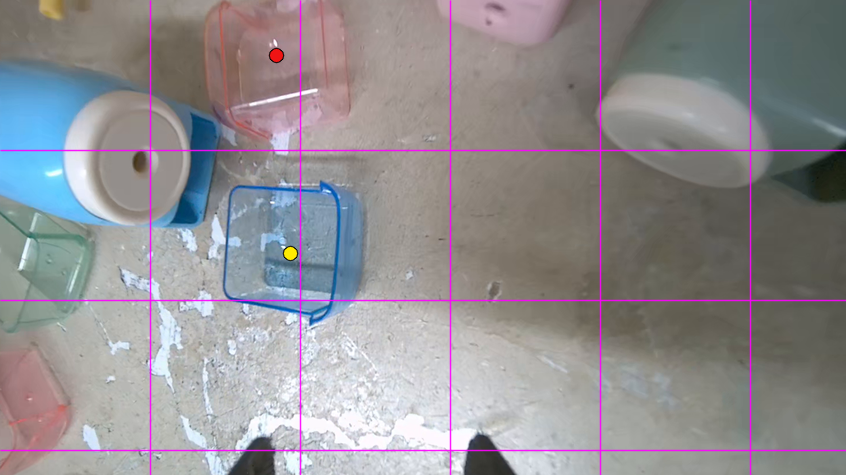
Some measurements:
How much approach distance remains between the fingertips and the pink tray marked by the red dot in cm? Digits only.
15.6
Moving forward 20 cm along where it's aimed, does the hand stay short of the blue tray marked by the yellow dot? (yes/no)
no
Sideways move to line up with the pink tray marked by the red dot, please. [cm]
left 4.8
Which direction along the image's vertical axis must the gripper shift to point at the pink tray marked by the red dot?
up
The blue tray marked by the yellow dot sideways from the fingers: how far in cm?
left 4.0
